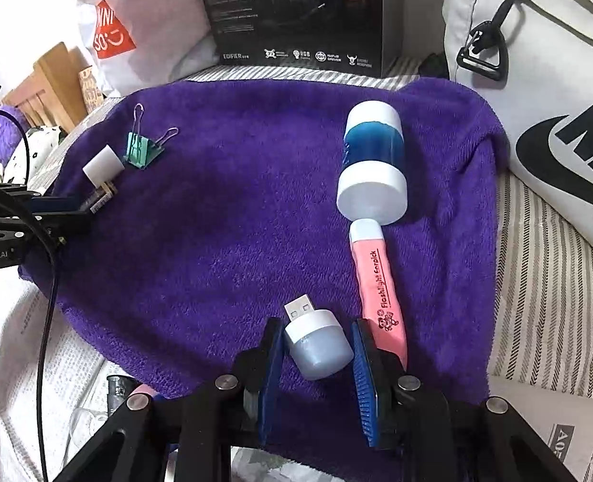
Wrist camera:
- Estimate the camera's range to the point at <347, 112>. In centimeters, please. Roughly is fine. Return JSON.
- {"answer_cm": 19}
- Give an estimate of the distance between the blue-and-white USB plug light at pixel <318, 348> and the point at <565, 243>. In centimeters, please. Roughly is fine. Return JSON.
- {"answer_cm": 17}
- What's the depth to the point at <398, 178> (centimeters)? Roughly is fine. Return JSON.
- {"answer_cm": 13}
- Need depth of the blue-and-white USB plug light at pixel <318, 348> from the camera. In centimeters, please. Roughly is fine. Return JSON.
- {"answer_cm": 10}
- depth of the point at <145, 159>
In centimeters, please. Roughly is fine. Return JSON.
- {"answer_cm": 22}
- Estimate the camera's range to the point at <418, 178>. In centimeters, please. Roughly is fine. Return JSON.
- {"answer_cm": 16}
- Would the point at <327, 353> be farther from the viewpoint than the point at <565, 243>? Return JSON.
- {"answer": false}
